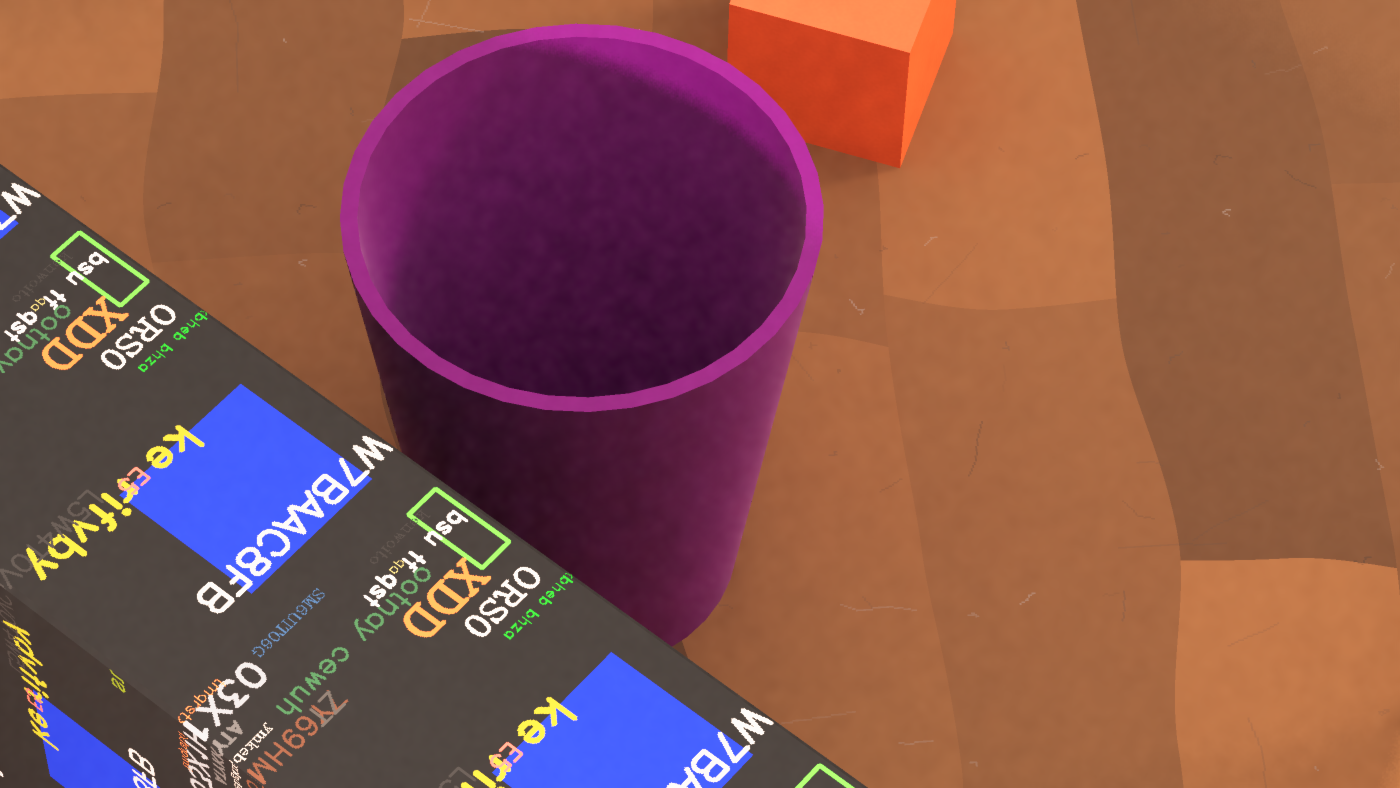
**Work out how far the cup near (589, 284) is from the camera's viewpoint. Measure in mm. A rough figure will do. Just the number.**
869

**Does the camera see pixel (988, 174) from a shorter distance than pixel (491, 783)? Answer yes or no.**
No

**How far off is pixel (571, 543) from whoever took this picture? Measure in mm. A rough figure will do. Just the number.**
820

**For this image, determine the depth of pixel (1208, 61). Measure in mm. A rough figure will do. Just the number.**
955

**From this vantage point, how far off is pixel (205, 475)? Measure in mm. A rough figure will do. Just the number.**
679

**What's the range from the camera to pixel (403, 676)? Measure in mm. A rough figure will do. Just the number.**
660

